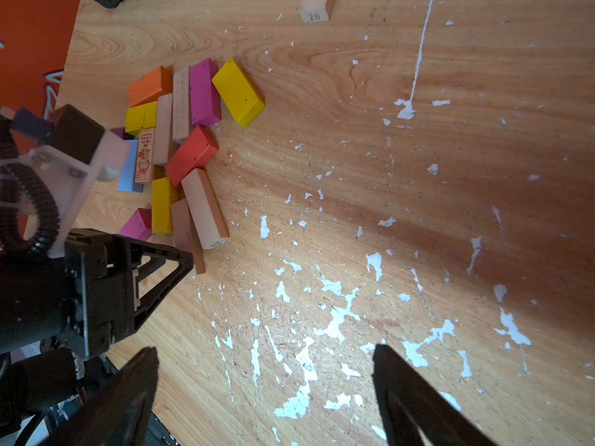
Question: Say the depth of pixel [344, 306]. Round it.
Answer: Approximately 0.20 m.

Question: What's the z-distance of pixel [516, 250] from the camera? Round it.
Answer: Approximately 0.17 m.

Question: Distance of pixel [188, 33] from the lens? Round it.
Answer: Approximately 0.28 m.

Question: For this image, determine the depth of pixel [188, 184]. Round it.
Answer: Approximately 0.25 m.

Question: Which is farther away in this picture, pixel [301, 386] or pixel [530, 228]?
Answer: Pixel [301, 386].

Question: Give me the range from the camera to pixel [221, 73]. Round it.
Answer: Approximately 0.24 m.

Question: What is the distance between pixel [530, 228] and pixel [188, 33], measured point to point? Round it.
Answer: Approximately 0.36 m.

